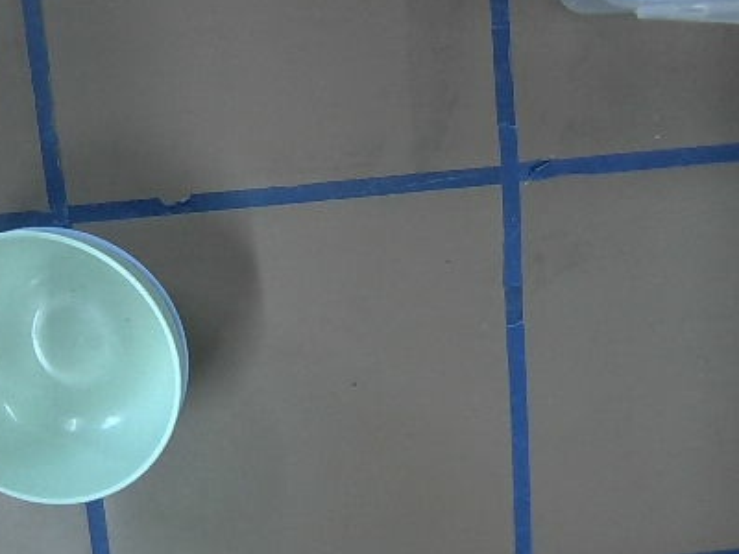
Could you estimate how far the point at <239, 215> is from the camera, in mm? approximately 465 millimeters
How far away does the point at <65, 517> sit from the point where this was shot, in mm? approximately 476 millimeters
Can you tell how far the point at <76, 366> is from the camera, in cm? approximately 45.5 centimeters
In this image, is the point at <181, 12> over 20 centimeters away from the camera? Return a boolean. true
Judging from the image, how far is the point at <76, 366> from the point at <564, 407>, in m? approximately 0.275 meters
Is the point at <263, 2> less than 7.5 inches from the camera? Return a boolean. false
